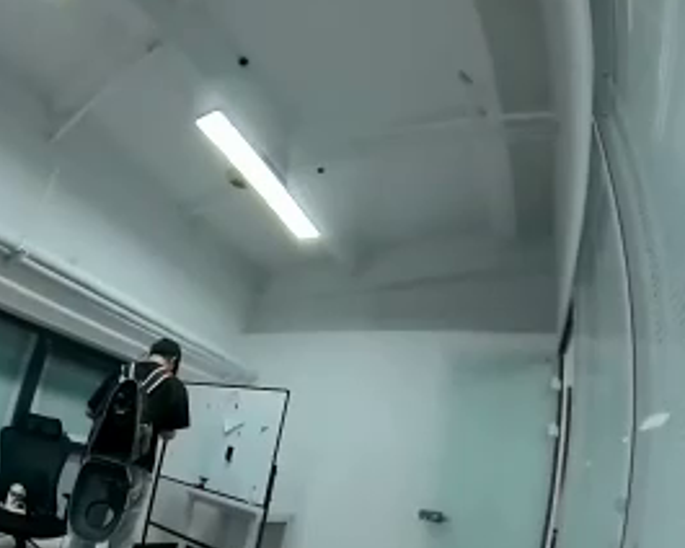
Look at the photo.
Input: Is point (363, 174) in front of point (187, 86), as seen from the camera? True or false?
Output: False
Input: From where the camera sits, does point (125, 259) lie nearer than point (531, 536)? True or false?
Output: False
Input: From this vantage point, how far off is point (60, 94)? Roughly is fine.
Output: 2.6 m or so.
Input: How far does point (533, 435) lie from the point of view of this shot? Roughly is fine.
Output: Roughly 2.6 m.
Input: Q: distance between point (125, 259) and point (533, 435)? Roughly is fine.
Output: It comes to 3.5 m.
